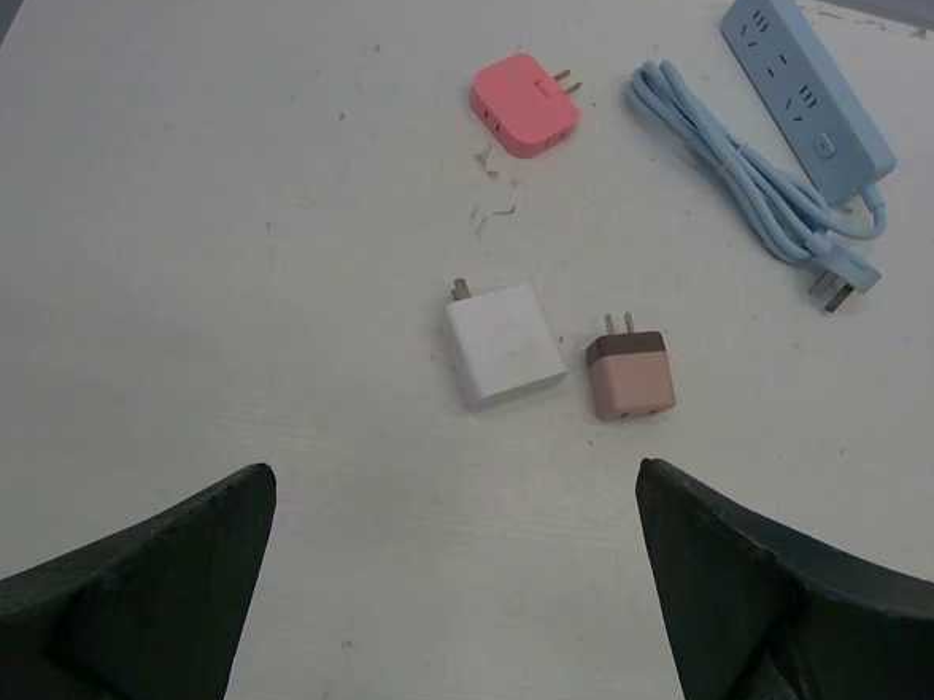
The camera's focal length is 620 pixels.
Looking at this photo, which direction (right or left) should the gripper shift to line up with the small brown adapter? Right.
in the photo, does the small brown adapter have to go down or up to get to the pink plug seen at column 521, row 103? Up.
Compared with the gripper, is the pink plug seen at column 521, row 103 farther left? No.
